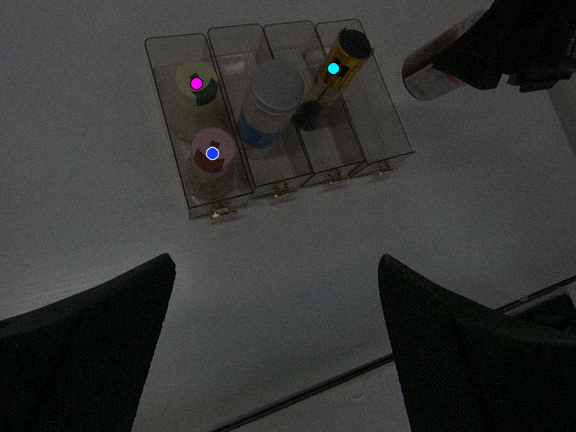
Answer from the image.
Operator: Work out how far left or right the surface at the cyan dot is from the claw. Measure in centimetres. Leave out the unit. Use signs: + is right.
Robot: +5.5
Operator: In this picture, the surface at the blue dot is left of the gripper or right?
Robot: left
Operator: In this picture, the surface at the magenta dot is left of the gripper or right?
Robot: left
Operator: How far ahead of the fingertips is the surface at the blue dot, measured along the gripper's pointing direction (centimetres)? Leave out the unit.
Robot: 21.2
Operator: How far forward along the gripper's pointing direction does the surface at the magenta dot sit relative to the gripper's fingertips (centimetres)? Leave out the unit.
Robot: 27.9
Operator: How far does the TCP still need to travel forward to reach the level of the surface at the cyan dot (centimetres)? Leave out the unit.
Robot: 30.4
